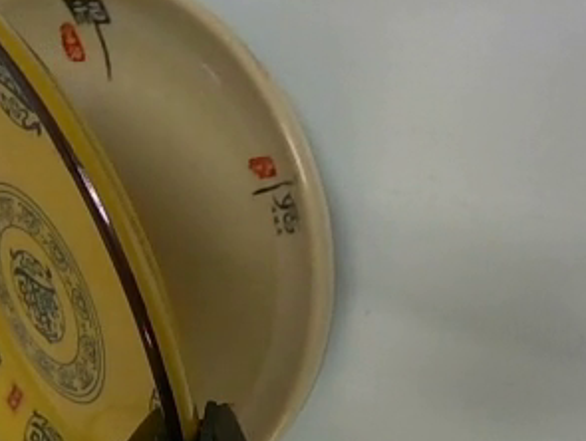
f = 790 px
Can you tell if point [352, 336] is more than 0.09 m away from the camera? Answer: Yep.
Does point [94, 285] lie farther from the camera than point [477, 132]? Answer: Nope.
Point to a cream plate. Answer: [229, 179]
